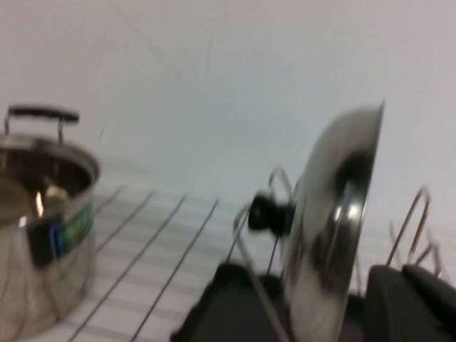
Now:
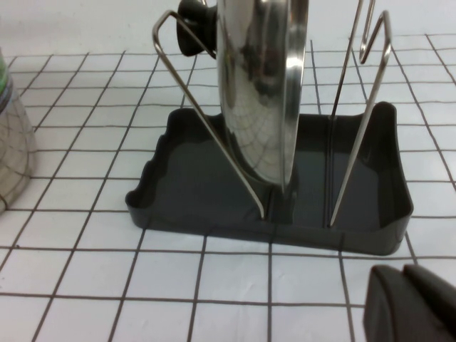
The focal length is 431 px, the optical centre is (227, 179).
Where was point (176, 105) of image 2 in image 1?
[223, 253]
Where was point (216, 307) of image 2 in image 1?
out of view
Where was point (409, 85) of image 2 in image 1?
hidden
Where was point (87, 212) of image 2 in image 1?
out of view
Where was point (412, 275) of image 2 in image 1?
on the gripper
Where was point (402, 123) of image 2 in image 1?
out of view
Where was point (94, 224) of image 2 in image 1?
out of view
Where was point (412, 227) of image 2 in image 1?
out of view
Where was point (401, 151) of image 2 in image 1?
out of view
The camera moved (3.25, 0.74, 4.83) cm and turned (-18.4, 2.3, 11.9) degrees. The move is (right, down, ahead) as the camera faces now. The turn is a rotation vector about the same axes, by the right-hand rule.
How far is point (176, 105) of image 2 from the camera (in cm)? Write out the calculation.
Match in image 1: (223, 253)
Lens distortion: small
Corrected for the turn = (223, 253) rotated by (18.4, -2.3, -11.9) degrees = (207, 115)
Shift in x = 207 - 176 = 31 px
Pixels from centre = 207 - 227 = -20 px
Depth = (focal length * move right - pixels from centre * move ahead) / shift = (431 * 3.25 - (-20) * 4.83) / 31 = (1400.75 - (-96.6)) / 31 = 1497.35 / 31 = 48.3 cm
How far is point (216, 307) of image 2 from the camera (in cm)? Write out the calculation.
Match in image 1: out of view, so can't triangulate
Estimated depth ≈ 29.5 cm
